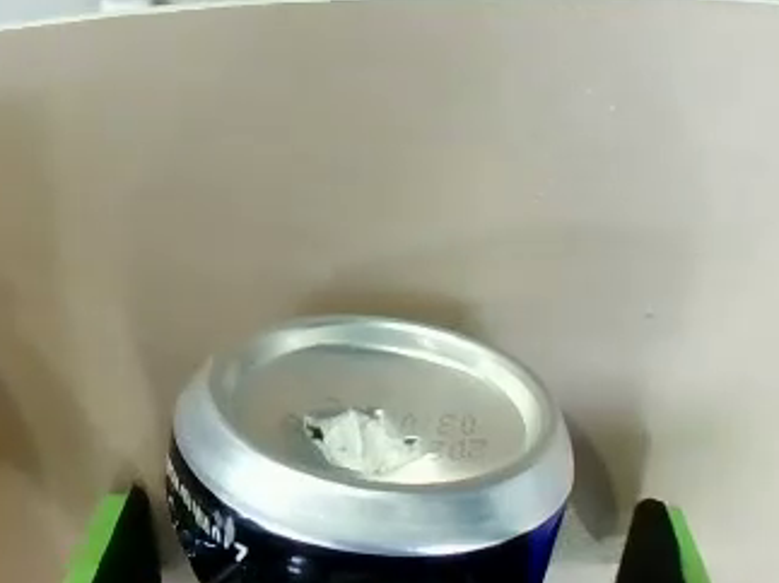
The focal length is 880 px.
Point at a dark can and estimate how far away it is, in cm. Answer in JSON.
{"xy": [370, 473], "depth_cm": 9.8}
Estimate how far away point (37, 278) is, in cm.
13.1
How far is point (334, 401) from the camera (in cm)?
11.1
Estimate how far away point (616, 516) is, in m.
0.151
